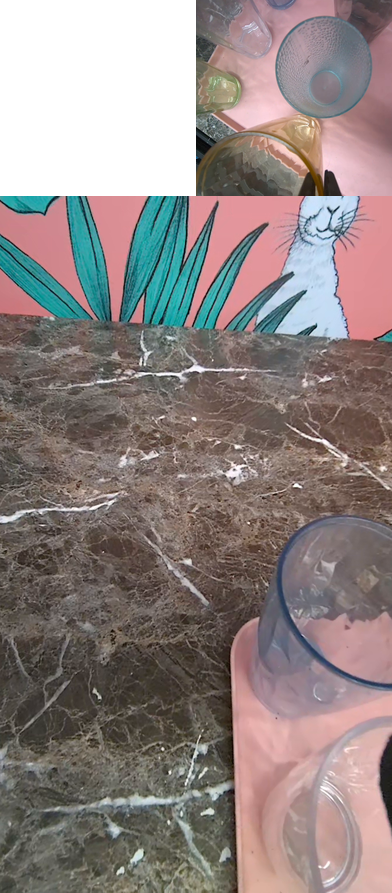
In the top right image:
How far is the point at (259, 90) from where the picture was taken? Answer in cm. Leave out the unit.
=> 24.9
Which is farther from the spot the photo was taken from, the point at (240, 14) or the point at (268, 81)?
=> point at (268, 81)
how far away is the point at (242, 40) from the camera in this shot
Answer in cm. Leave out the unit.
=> 18.9
